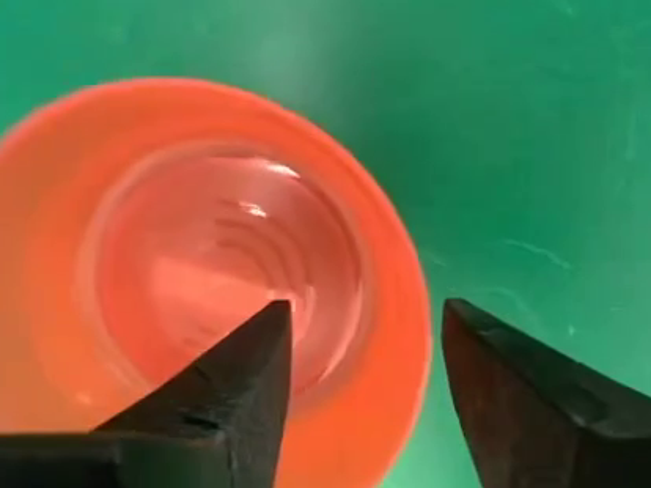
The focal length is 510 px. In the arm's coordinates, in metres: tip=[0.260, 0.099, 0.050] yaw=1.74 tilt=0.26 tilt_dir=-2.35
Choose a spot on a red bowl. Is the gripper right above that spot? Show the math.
Red bowl: at (170, 274)
Where the gripper would land: (390, 291)
Error right in the image: about -0.066 m
Error up in the image: about 0.002 m
Image right, in the arm's axes = (cos(yaw), sin(yaw)) = (cos(1.74), sin(1.74)) = (-0.168, 0.986)
Image up, in the arm's axes = (-sin(yaw), cos(yaw)) = (-0.986, -0.168)
Move = error right * image right + error up * image up = -0.066 * (-0.168, 0.986) + 0.002 * (-0.986, -0.168) = (0.009, -0.065) m
New position = tip + move = (0.260, 0.099) + (0.009, -0.065) = (0.269, 0.034) m
Distance to move = sqrt(0.009^2 + (-0.065)^2) = 0.066 m
Lined up (within 0.02 m)? 0.066 >= 0.02, so no
